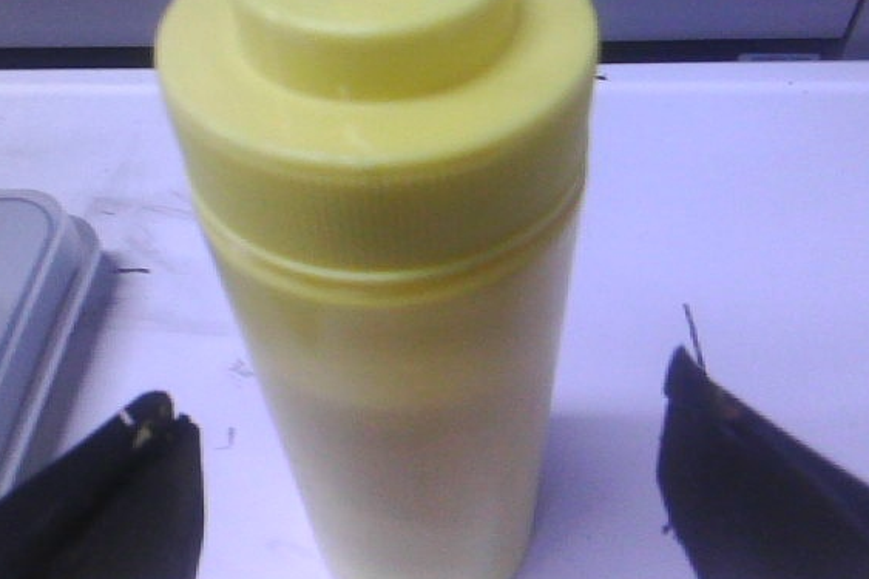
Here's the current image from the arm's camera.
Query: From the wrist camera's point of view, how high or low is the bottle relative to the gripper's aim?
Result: Nudge it 2.3 in up.
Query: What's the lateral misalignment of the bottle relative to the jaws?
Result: It's 0.3 in left.
